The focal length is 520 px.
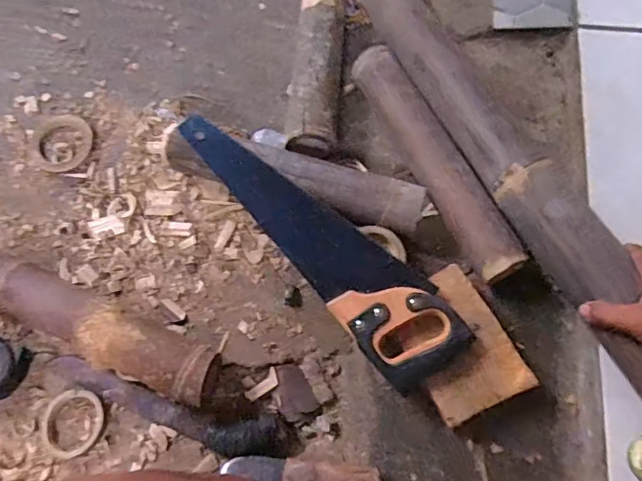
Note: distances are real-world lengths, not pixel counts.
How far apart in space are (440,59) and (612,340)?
1.323 feet

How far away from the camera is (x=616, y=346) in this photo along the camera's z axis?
0.554m

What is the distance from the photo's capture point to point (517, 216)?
63.3 cm

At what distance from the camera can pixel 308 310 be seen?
685 mm

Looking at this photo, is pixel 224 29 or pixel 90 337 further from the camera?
pixel 224 29

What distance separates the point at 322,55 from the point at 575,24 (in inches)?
14.96

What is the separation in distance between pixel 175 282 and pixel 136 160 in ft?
0.661

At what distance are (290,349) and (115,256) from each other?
0.279 metres

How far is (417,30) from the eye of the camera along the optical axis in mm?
708

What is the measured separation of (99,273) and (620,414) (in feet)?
2.191

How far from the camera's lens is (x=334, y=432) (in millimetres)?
630

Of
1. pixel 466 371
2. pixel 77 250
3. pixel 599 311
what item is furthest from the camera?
pixel 77 250

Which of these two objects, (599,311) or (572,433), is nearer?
(599,311)

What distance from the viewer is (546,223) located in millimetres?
590

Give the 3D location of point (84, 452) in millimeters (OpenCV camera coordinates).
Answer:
(-288, 258, 632)

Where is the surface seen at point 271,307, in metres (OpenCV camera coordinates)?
(-0.066, 0.089, 0.689)

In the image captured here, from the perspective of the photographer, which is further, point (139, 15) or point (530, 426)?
point (139, 15)

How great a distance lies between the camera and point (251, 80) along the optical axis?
80.9 cm

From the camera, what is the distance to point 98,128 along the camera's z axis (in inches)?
31.16

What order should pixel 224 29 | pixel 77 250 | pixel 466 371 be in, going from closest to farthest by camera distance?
pixel 466 371, pixel 77 250, pixel 224 29

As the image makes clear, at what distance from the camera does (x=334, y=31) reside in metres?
0.762

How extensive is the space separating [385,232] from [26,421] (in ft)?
1.661

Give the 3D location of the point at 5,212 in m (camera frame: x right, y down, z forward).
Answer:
(-0.453, -0.040, 0.749)
